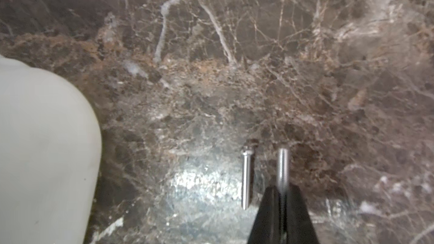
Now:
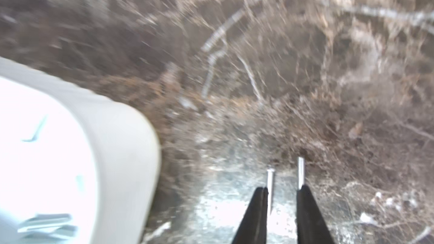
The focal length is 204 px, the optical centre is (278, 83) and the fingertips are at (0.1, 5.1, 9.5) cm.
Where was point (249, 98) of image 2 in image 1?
[217, 60]
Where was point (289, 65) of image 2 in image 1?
[270, 14]
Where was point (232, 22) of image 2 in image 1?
out of view
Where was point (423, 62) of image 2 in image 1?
out of view
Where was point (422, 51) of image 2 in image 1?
out of view
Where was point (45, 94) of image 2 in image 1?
out of view
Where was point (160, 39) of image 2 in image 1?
out of view
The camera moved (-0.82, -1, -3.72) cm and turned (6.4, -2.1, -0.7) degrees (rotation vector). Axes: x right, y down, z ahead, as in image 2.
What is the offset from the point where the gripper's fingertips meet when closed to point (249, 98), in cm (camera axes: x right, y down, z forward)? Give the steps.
Match in image 1: (217, 60)
Lens distortion: small
Without the rotation = (217, 60) rotated by (-6.4, 2.1, 0.7) degrees = (226, 82)
Disparity in x = 226 − 249 = -23 px
Pixels from centre = 226 − 278 = -52 px
Depth = (focal length × move right − pixels from centre × move ahead) ÷ disparity = (204 × (-0.82) − (-52) × (-3.72)) ÷ (-23) = (-167.28 − 193.44) ÷ (-23) = -360.72 ÷ (-23) = 15.7 cm
Right of the camera = (x − centre x) × depth ÷ focal length = (249 − 278) × 15.7 ÷ 204 = -2.2 cm
Down from the camera = (y − centre y) × depth ÷ focal length = (98 − 83) × 15.7 ÷ 204 = 1.2 cm
Offset = (right, down, depth) − fingertips = (-2.2, 1.2, 15.7) − (0.1, 5.1, 9.5) = (-2.3, -3.9, 6.2) cm
Would closing now pinch that exact spot? no
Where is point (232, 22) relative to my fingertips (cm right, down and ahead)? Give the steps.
Match in image 1: out of view, so can't triangulate
Estimated depth ≈ 15.9 cm
Right of the camera ≈ -3.6 cm
Down from the camera ≈ -4.4 cm
Offset = (right, down, depth) − fingertips = (-3.6, -4.4, 15.9) − (0.1, 5.1, 9.5) = (-3.7, -9.5, 6.4) cm
Would closing now pinch that exact spot? no
